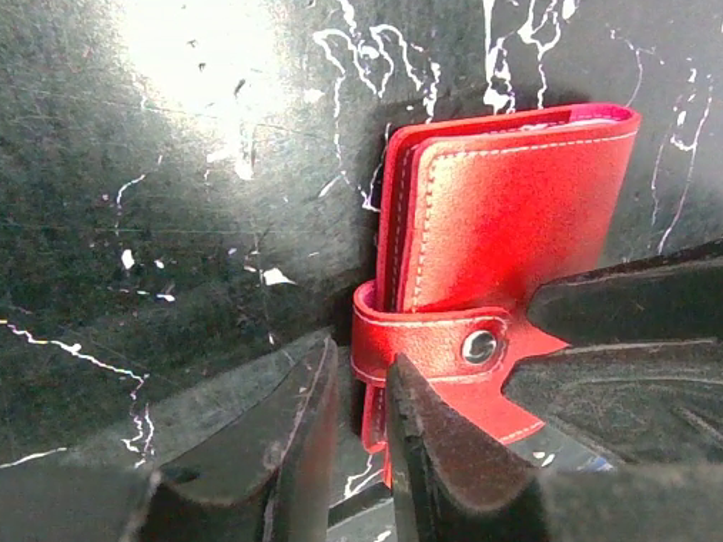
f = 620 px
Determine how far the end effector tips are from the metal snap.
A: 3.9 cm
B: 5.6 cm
A
